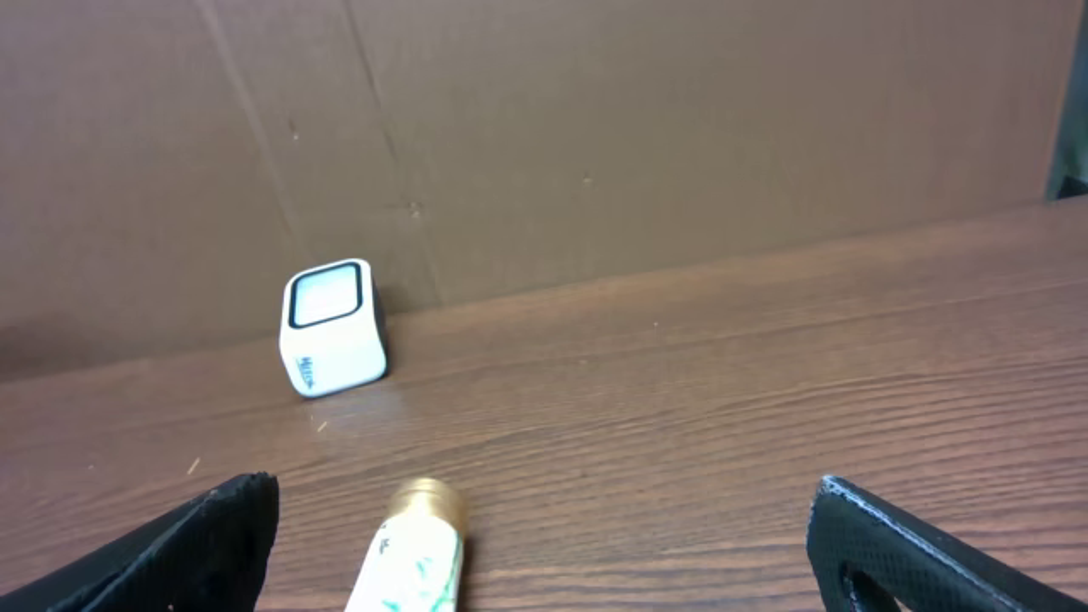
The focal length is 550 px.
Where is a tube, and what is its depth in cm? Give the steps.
Position in the image: (410, 575)
Edges: (371, 542), (462, 556)
Apparent size = √((462 - 371)² + (556 - 542)²) = 92 px
Actual size ≈ 4.8 cm
Distance from the camera = focal length · actual size / apparent size = 550 · 4.8 / 92 = 28.7 cm
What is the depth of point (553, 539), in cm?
32.2
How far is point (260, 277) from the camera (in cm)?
66.8
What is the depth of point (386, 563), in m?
0.271
